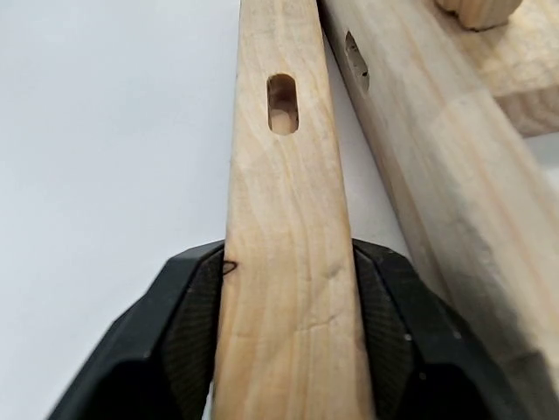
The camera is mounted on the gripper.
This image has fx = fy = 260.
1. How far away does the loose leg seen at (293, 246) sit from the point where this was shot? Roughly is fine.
Approximately 8 cm
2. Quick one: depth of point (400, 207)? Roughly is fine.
Approximately 10 cm
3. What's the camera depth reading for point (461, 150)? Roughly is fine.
Approximately 7 cm
